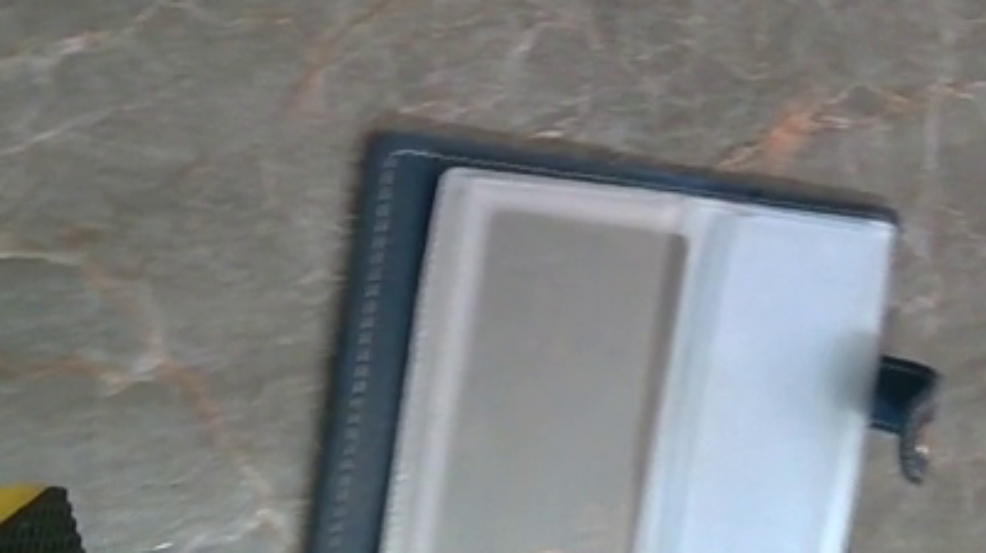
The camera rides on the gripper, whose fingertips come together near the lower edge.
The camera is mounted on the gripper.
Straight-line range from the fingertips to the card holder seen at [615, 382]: 4 in.
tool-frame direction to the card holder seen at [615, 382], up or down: Down.
